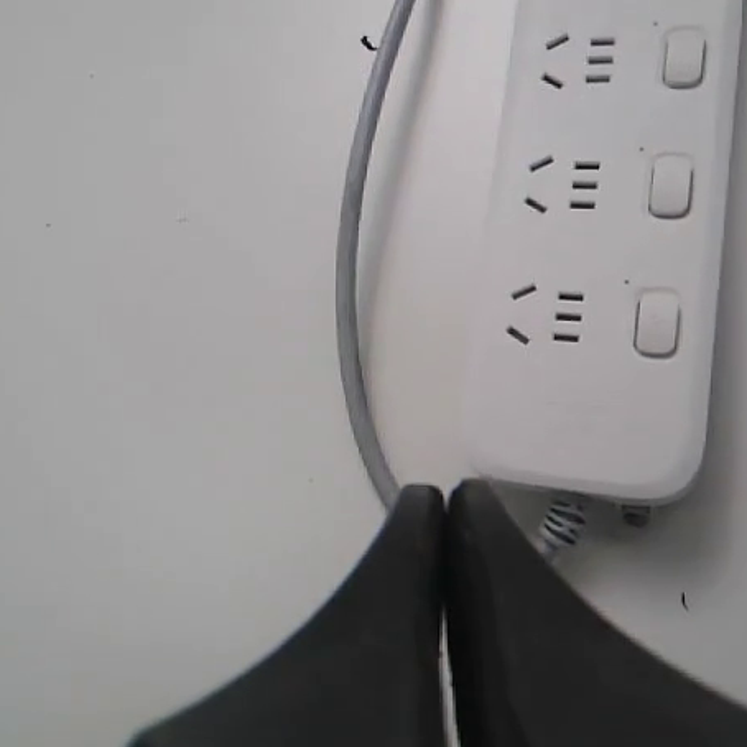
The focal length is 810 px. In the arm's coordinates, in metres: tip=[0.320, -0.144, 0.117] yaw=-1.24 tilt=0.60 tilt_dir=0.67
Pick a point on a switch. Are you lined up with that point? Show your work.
Switch: at (657, 338)
Where the gripper would land if lowered vertically: (541, 550)
Offset right in the picture ~ 0.036 m
Offset up in the picture ~ 0.059 m
Picture right, in the arm's axes = (cos(yaw), sin(yaw)) = (cos(-1.24), sin(-1.24)) = (0.325, -0.946)
Picture up, in the arm's axes = (-sin(yaw), cos(yaw)) = (0.946, 0.325)
Move = offset right * picture right + offset up * picture up = 0.036 * (0.325, -0.946) + 0.059 * (0.946, 0.325) = (0.068, -0.015) m
Target = tip + move = (0.320, -0.144) + (0.068, -0.015) = (0.388, -0.159) m
Length of the move = sqrt(0.068**2 + (-0.015)**2) = 0.070 m
Lined up (within 0.02 m)? 0.070 >= 0.02, so no
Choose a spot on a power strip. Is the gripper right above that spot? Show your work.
Power strip: at (588, 399)
Where the gripper would land if lowered vertically: (541, 550)
Offset right in the picture ~ 0.017 m
Offset up in the picture ~ 0.043 m
Picture right, in the arm's axes = (cos(yaw), sin(yaw)) = (cos(-1.24), sin(-1.24)) = (0.325, -0.946)
Picture up, in the arm's axes = (-sin(yaw), cos(yaw)) = (0.946, 0.325)
Move = offset right * picture right + offset up * picture up = 0.017 * (0.325, -0.946) + 0.043 * (0.946, 0.325) = (0.046, -0.002) m
Target = tip + move = (0.320, -0.144) + (0.046, -0.002) = (0.366, -0.146) m
Length of the move = sqrt(0.046**2 + (-0.002)**2) = 0.046 m
Lined up (within 0.02 m)? 0.046 >= 0.02, so no
